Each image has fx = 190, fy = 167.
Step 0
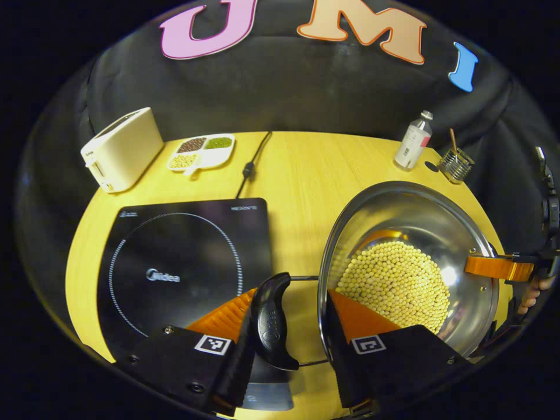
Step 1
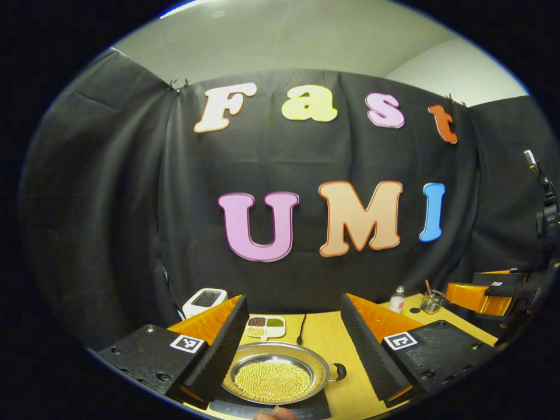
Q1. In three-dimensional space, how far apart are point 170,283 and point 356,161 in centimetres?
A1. 102 centimeters

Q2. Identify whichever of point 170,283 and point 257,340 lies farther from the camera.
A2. point 170,283

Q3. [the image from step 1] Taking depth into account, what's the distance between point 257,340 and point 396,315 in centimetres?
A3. 63 centimeters

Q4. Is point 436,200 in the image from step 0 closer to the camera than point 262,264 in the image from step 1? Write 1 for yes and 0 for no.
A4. 1

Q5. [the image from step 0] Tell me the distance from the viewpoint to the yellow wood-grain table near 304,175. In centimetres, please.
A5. 36 centimeters

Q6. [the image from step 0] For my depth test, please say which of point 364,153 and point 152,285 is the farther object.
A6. point 364,153

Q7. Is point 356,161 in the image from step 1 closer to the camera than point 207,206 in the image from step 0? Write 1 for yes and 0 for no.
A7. 0

